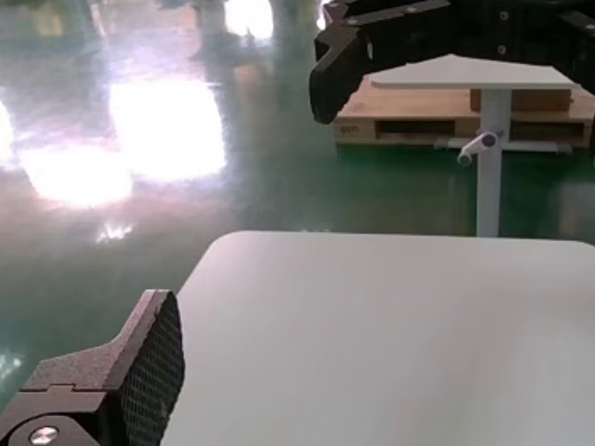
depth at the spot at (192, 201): 275.2 centimeters
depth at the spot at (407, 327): 80.3 centimeters
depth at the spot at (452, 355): 76.1 centimeters
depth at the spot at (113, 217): 267.3 centimeters
